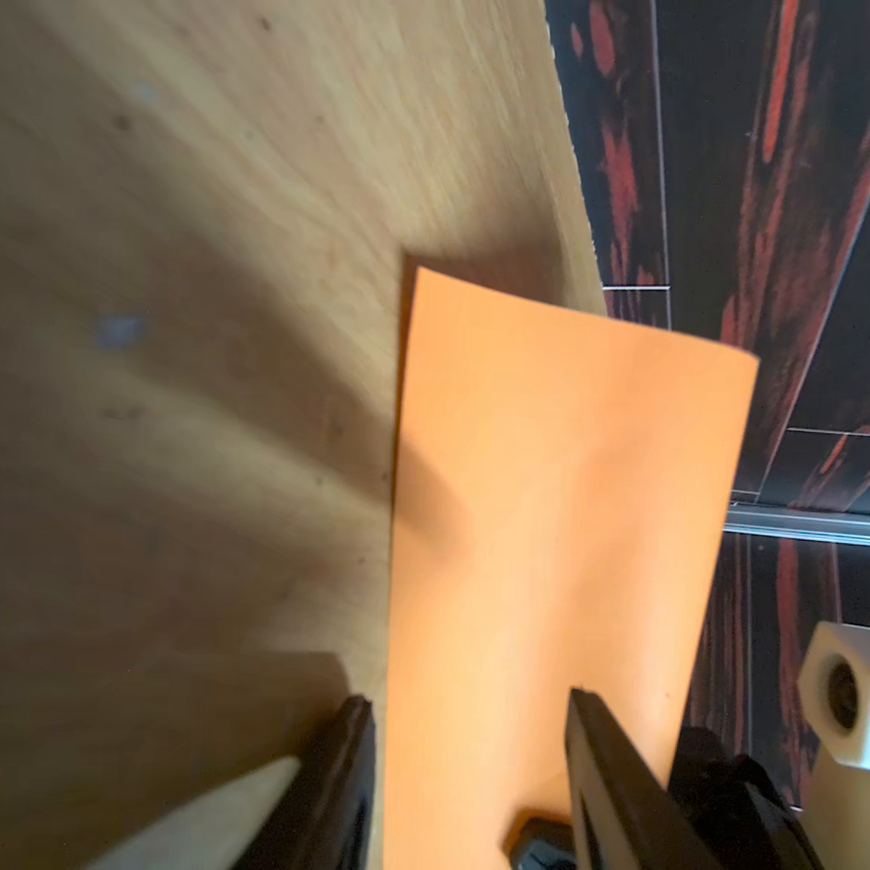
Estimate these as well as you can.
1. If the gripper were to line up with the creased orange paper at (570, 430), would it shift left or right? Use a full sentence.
Measured against the claw, the creased orange paper lies right.
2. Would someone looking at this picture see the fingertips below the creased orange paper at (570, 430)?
Yes.
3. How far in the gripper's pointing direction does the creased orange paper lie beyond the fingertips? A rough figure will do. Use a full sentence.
Along where the gripper points, the separation between its tips and the creased orange paper is 4 centimeters.
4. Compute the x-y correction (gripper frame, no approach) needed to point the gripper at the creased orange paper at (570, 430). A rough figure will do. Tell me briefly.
The gripper should go 2 centimeters right and 4 centimeters up.
